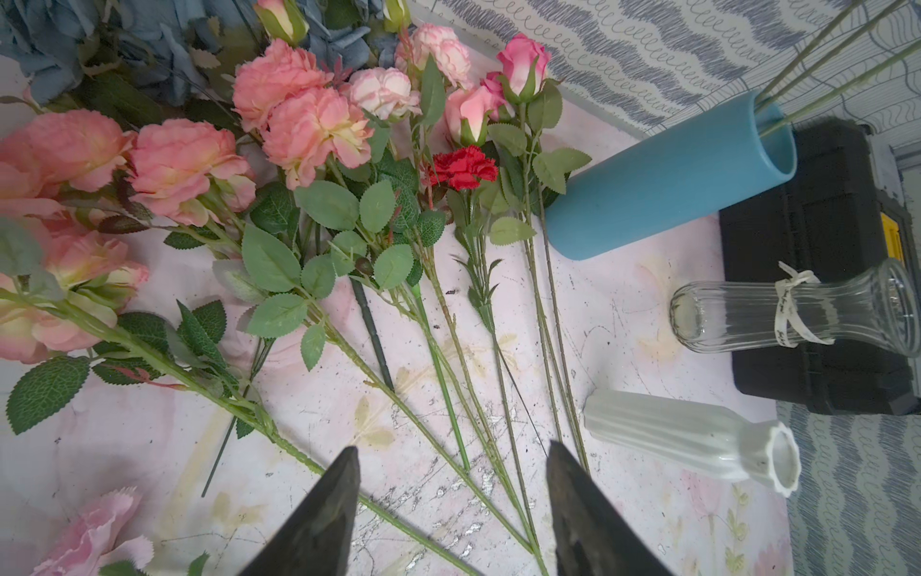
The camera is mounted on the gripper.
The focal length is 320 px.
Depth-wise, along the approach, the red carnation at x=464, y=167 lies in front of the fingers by 25.9 cm.
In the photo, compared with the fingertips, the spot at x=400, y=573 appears lower.
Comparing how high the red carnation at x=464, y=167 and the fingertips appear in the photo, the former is higher.
